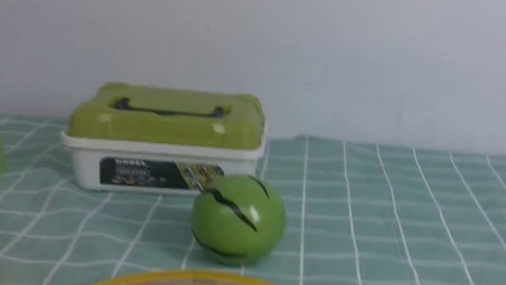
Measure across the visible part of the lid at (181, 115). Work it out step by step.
True size ≈ 18.3 cm
Opposite edges: (76, 108), (264, 122)
Size in the image = √((264 − 76)² + (122 − 108)²) = 189 px
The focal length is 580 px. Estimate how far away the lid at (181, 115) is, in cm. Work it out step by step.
Distance from the camera = focal length × true size / size in the image = 580 × 18.3 / 189 = 56.2 cm
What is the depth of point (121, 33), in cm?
73.1
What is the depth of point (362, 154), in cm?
73.4
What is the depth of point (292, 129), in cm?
77.8
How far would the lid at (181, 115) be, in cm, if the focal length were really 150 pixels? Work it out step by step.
Distance from the camera = focal length × true size / size in the image = 150 × 18.3 / 189 = 14.5 cm
